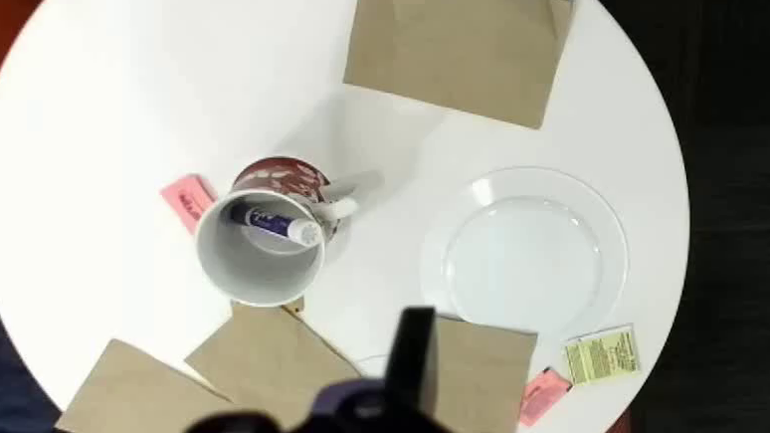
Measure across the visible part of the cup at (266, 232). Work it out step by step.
True size ~ 12.7 cm
Opposite edges: (229, 295), (308, 163)
Apparent size = sqrt((308 - 229)**2 + (295 - 163)**2) = 154 px
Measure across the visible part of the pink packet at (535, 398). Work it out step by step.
True size ~ 5.8 cm
Opposite edges: (520, 415), (559, 375)
Apparent size = sqrt((559 - 520)**2 + (415 - 375)**2) = 56 px
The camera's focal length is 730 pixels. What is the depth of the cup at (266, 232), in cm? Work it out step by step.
Depth = focal length * true size / apparent size = 730 * 12.7 / 154 = 60.2 cm
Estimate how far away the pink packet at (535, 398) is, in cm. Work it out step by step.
Depth = focal length * true size / apparent size = 730 * 5.8 / 56 = 75.6 cm
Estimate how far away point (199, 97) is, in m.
0.580
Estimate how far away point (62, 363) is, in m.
0.656
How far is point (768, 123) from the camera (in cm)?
149.5
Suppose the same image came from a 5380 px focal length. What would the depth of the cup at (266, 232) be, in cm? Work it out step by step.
Depth = focal length * true size / apparent size = 5380 * 12.7 / 154 = 443.7 cm
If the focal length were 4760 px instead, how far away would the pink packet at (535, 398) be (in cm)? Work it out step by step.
Depth = focal length * true size / apparent size = 4760 * 5.8 / 56 = 493.0 cm
